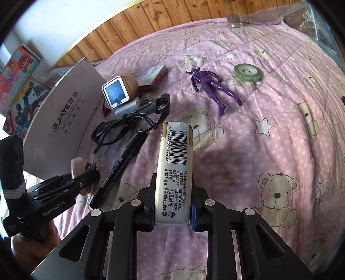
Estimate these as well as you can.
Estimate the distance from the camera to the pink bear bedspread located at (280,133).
~11.5 cm
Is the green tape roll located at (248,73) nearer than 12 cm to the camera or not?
nope
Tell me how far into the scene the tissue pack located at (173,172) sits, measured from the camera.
~8.8 cm
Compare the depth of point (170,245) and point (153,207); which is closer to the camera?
point (153,207)
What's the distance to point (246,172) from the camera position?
~11.5 cm
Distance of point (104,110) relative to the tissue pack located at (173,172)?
~23.8 cm
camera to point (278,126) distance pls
~12.0 cm
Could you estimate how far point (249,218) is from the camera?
~5.8 cm
